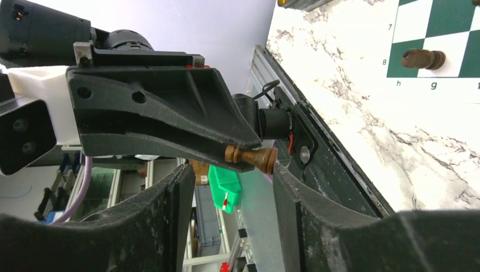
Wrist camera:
Laterally, the board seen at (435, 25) lies away from the gripper tips by 185 millimetres to the right.
The board lies ahead of the gripper tips, along the gripper axis, by 141 millimetres.
